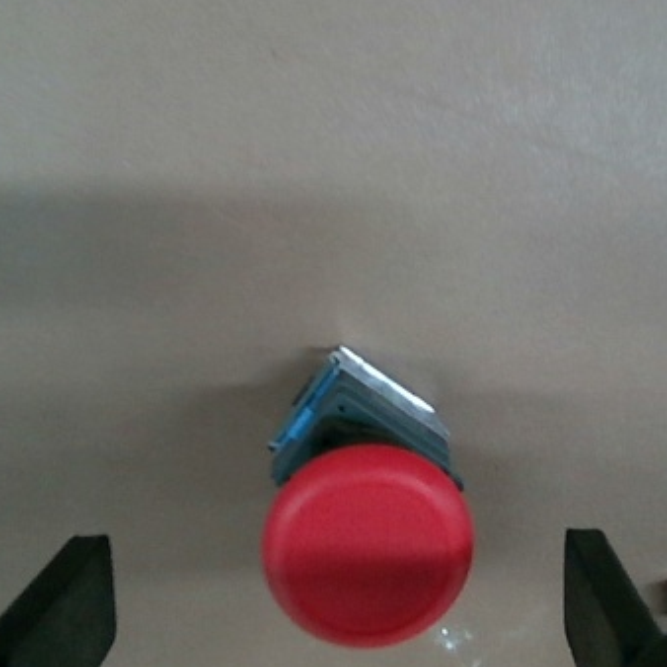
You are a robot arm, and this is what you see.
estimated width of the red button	1.5 inches
